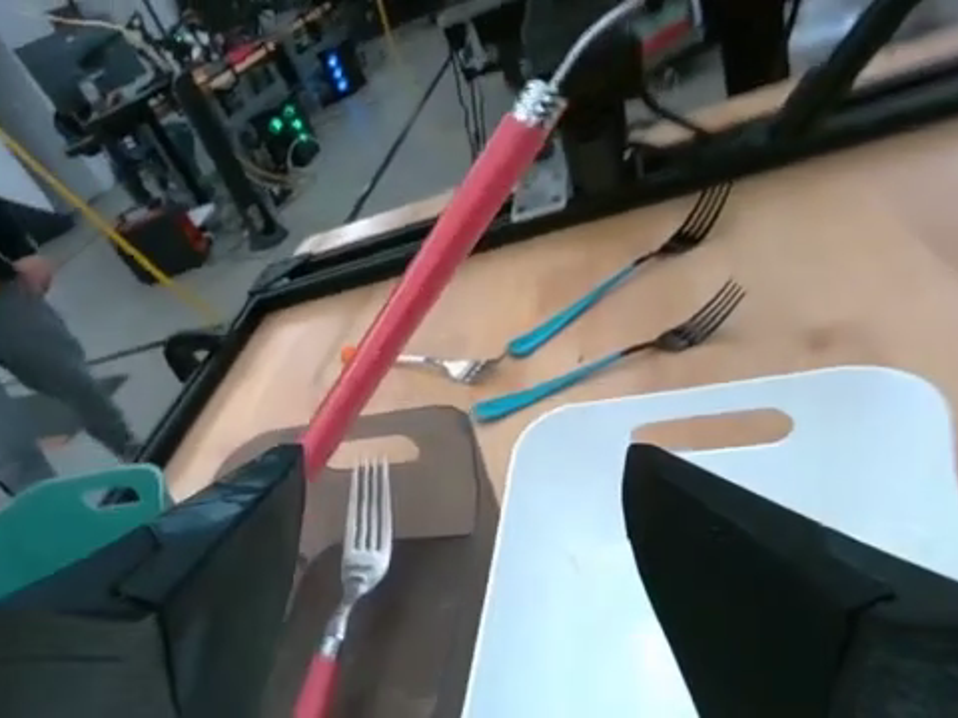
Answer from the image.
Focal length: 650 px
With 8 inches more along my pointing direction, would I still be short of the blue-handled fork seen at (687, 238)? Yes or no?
Yes.
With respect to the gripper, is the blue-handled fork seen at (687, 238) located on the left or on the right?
Right.
